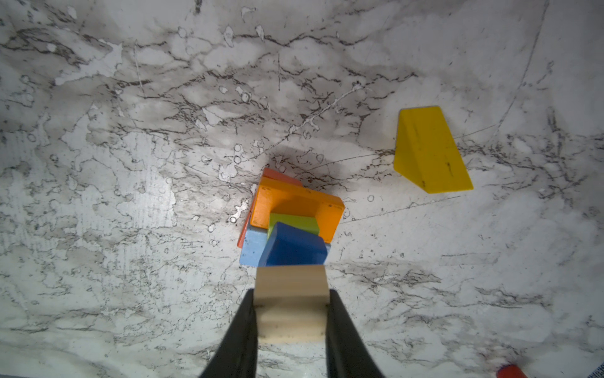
Which is safer from a crop that removes the bottom part of the photo, the blue cube at (x=293, y=250) or the yellow wedge? -> The yellow wedge.
With left and right reversed by mistake, which of the blue cube at (x=293, y=250) or the yellow wedge would be picked as 'the one on the right'? -> The blue cube.
Was the camera aimed too far left to have the yellow wedge centred? -> Yes.
If a depth cutoff kept only the closer of the tan wood block at (x=290, y=304) and the light blue brick at (x=253, y=246), would the tan wood block at (x=290, y=304) be kept? -> Yes.
